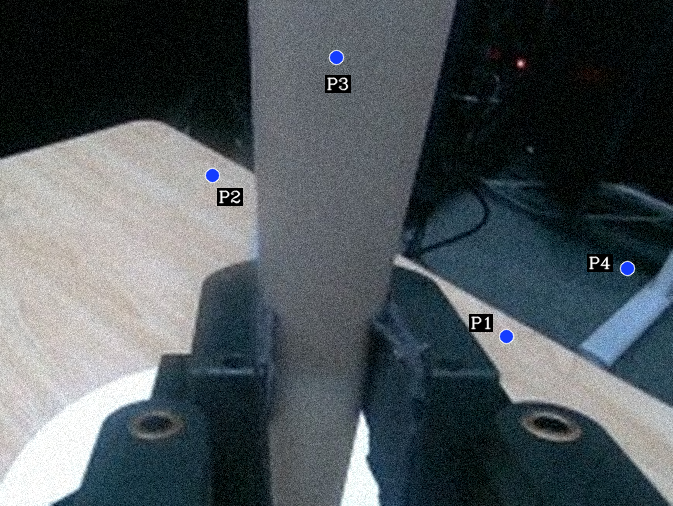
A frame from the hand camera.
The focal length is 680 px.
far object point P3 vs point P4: Point P4
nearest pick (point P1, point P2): Point P1
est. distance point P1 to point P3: 42.0 centimetres
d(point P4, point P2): 150.9 centimetres
